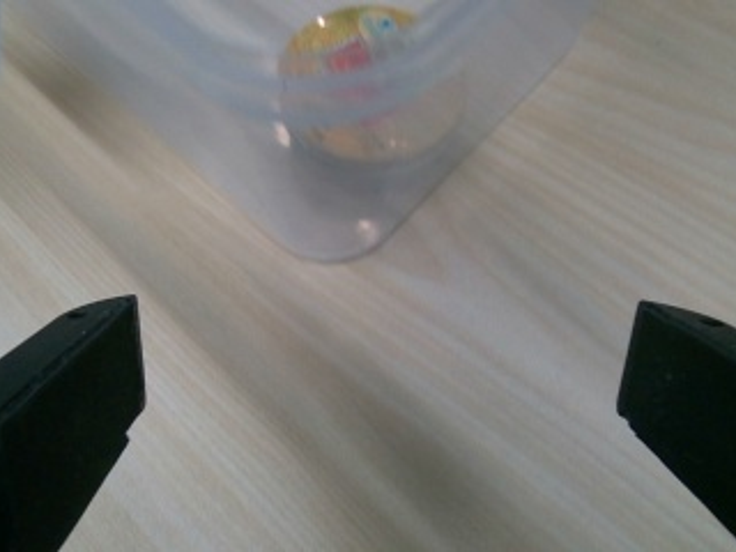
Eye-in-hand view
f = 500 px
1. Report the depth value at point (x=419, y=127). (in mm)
Somewhere near 211 millimeters.
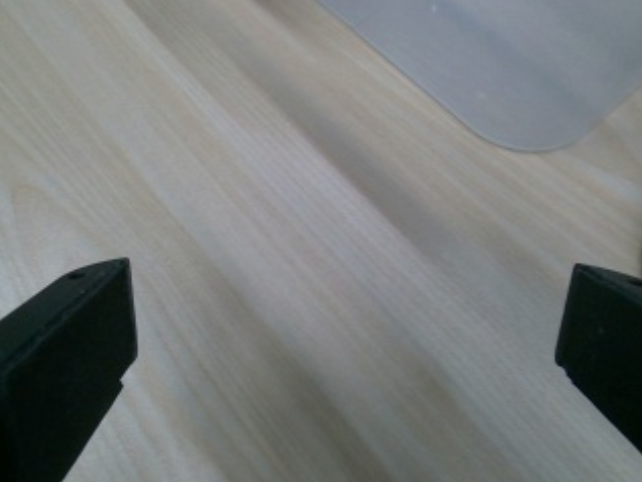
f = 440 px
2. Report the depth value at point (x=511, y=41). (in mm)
Somewhere near 179 millimeters.
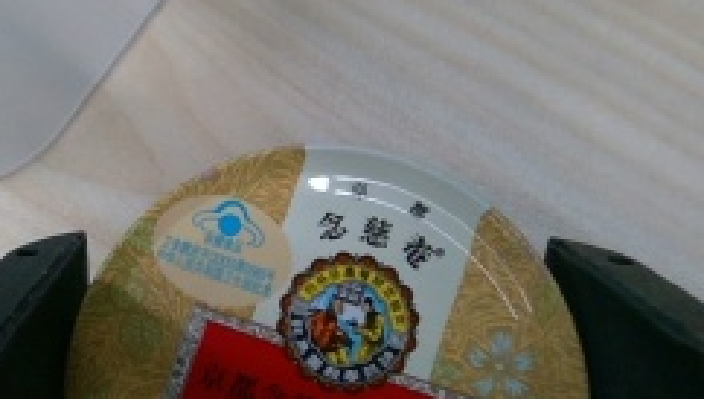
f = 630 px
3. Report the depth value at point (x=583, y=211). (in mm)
Somewhere near 138 millimeters.
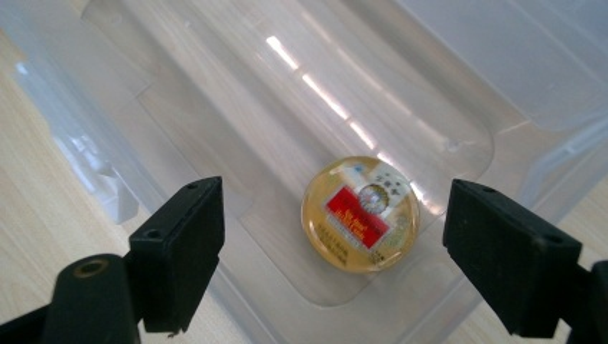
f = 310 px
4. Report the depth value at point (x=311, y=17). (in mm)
Somewhere near 243 millimeters.
